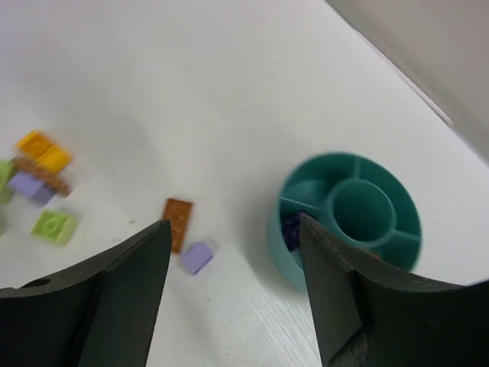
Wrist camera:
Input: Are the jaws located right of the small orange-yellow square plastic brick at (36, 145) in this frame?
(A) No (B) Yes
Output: (B)
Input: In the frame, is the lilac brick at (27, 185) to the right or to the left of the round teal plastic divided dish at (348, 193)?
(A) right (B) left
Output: (B)
